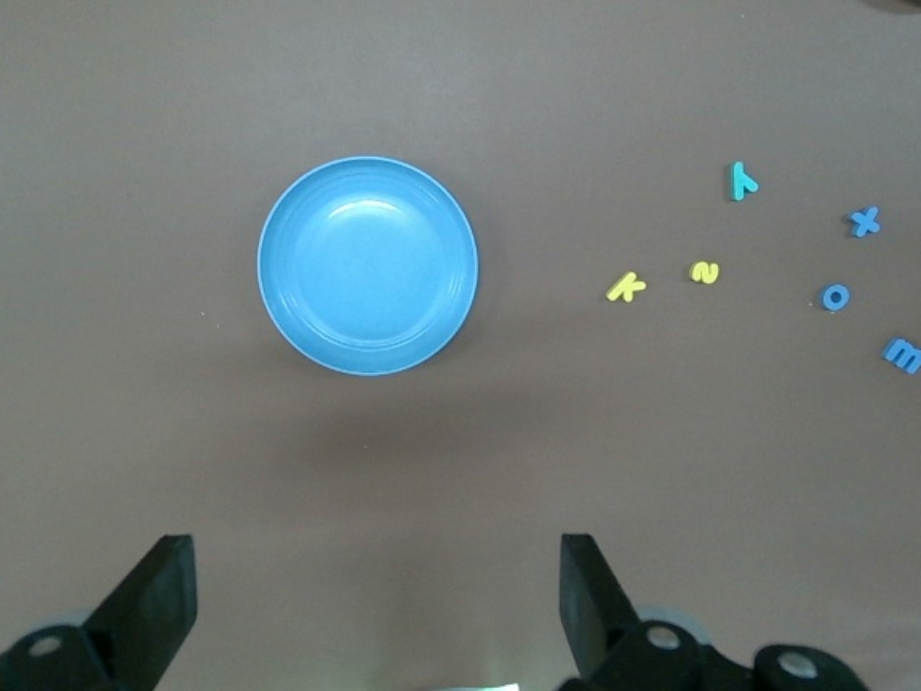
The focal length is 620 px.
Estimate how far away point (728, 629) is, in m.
0.664
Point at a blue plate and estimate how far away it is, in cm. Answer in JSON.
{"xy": [366, 250], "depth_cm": 57.0}
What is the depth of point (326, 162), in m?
0.562
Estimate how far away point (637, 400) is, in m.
0.612
